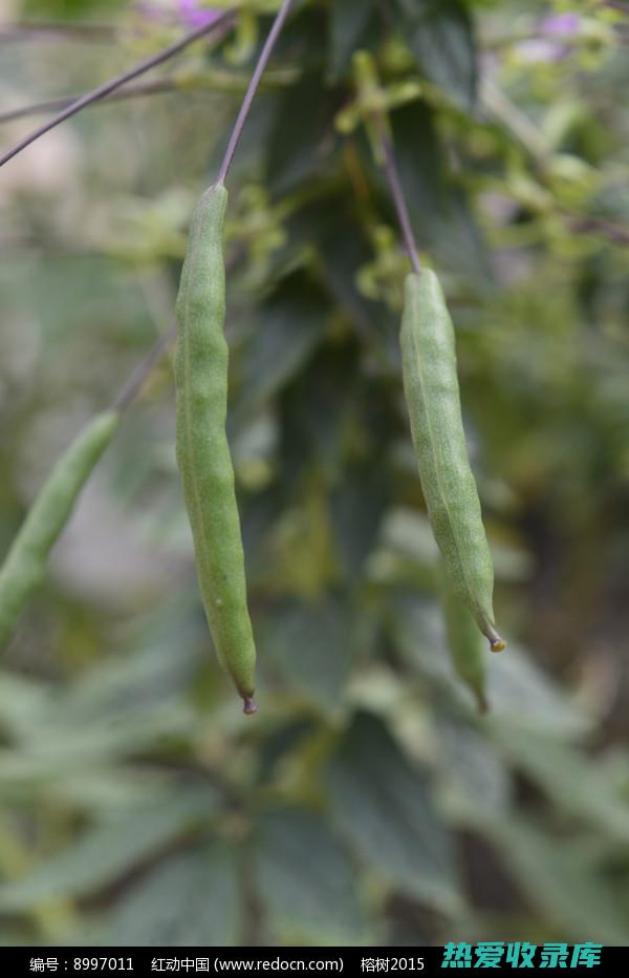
The green seed pod near (213, 444) is approximately 5 mm in width.
In real life, the green seed pod near (213, 444) is about 59 mm long.
For the green leaf near (392, 814), the width is 18 mm.
As for the green seed pod near (213, 444) and the green leaf near (392, 814), the farther away is the green leaf.
